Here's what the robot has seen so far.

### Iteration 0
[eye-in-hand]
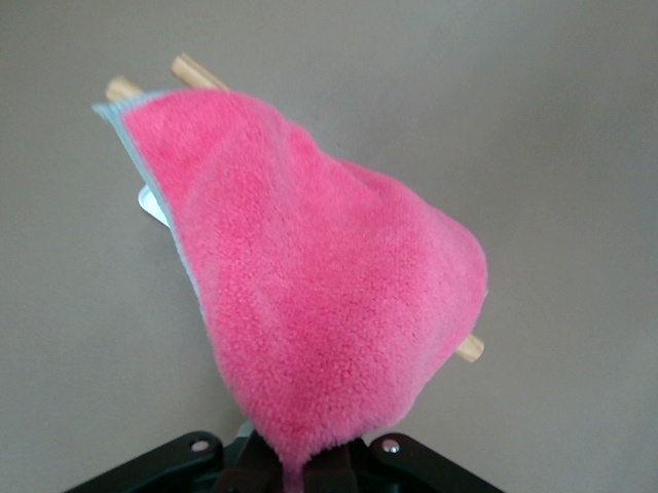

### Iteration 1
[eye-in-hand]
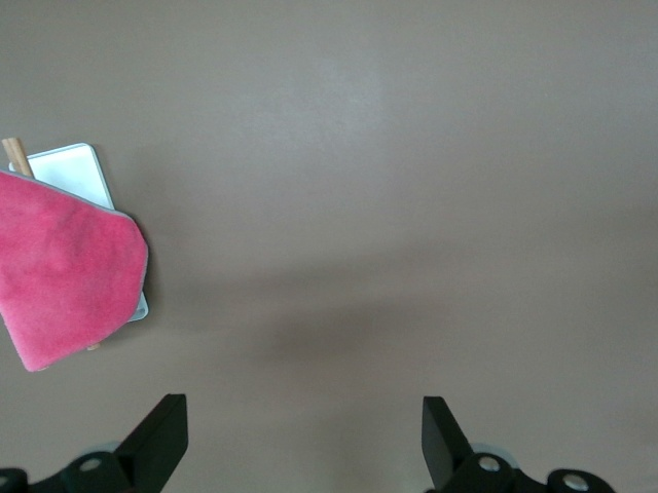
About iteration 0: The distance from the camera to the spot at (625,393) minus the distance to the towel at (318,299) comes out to 258 millimeters.
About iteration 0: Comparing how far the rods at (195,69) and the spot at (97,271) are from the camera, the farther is the spot at (97,271).
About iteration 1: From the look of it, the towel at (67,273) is 445 millimeters from the camera.
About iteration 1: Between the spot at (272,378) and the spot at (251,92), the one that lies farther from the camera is the spot at (272,378).
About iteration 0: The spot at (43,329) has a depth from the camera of 284 millimeters.
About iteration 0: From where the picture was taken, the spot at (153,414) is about 292 millimeters away.
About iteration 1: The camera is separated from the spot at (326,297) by 551 millimeters.
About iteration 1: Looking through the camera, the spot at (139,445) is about 114 millimeters away.
